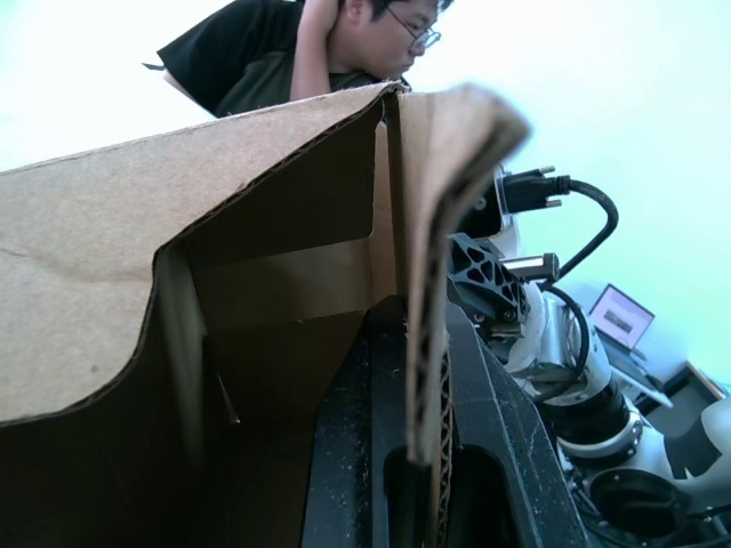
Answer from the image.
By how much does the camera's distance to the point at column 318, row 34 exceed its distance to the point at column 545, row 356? 24.5 inches
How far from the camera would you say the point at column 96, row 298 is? 2.3 inches
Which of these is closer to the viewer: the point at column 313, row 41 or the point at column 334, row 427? the point at column 334, row 427
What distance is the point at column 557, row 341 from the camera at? 11.9 inches
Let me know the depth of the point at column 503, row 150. 2.4 inches
